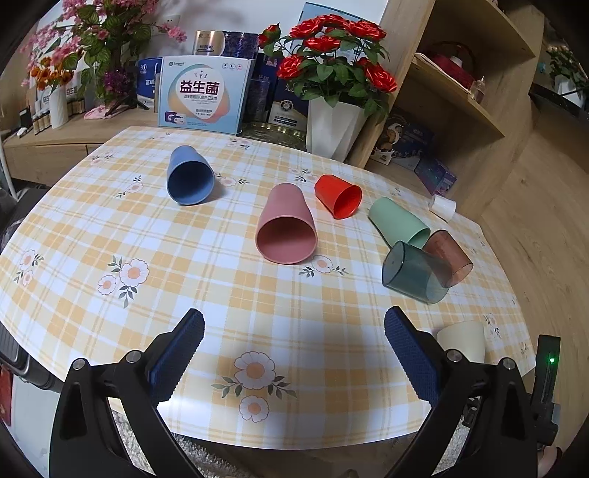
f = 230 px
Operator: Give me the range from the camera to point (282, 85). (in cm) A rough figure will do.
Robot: 62 cm
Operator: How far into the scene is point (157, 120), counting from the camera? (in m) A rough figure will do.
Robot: 0.54 m
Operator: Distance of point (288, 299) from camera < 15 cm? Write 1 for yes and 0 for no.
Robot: 0
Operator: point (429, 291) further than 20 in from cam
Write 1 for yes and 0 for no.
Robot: 0
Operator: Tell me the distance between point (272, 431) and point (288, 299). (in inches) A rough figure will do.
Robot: 6 in
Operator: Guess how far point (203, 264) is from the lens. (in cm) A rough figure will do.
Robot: 25 cm
